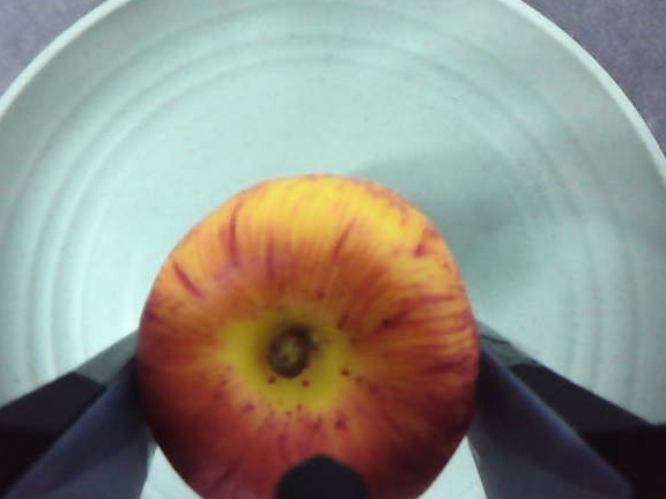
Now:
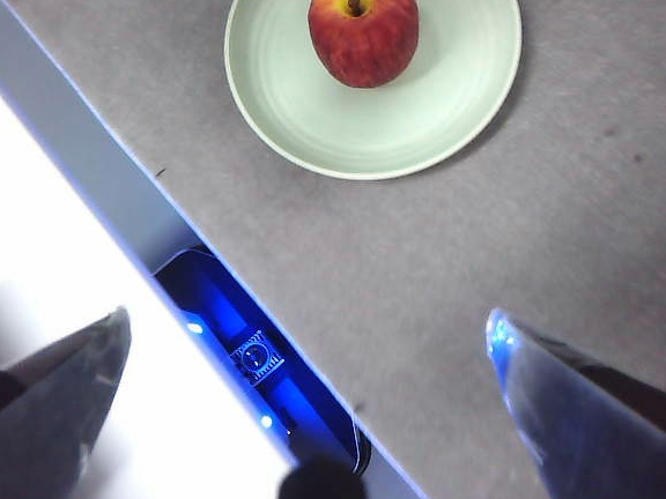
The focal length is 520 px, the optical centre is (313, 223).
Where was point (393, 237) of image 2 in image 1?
out of view
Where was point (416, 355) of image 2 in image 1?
out of view
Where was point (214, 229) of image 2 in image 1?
out of view
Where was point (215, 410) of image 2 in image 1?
out of view
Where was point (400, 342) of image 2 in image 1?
out of view
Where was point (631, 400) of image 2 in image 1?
on the gripper
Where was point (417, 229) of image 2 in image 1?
out of view
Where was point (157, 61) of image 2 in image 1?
out of view
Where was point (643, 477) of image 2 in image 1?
on the gripper
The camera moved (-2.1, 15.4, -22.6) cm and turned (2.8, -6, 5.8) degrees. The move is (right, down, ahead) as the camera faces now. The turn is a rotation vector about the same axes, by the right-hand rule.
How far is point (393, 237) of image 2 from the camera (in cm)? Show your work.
Same point in image 1: out of view, so can't triangulate
Depth: about 36.0 cm
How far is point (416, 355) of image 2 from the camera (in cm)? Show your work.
Same point in image 1: out of view, so can't triangulate
Depth: about 34.5 cm
